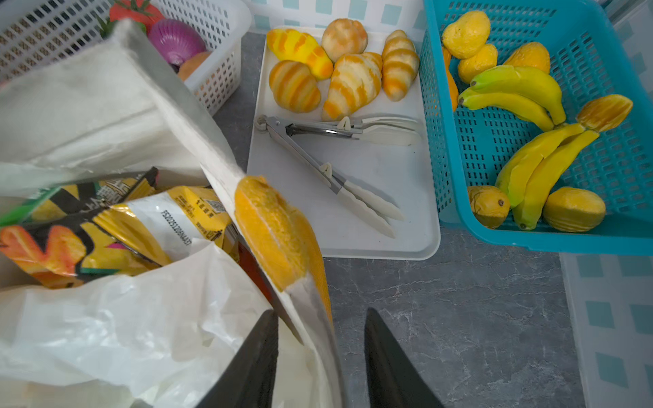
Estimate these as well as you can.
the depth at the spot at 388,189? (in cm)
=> Depth: 33.6 cm.
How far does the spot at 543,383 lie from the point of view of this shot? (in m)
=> It's about 0.274 m away.
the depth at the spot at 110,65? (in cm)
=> 8.8 cm from the camera.
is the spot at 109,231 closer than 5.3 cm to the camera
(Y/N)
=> N.
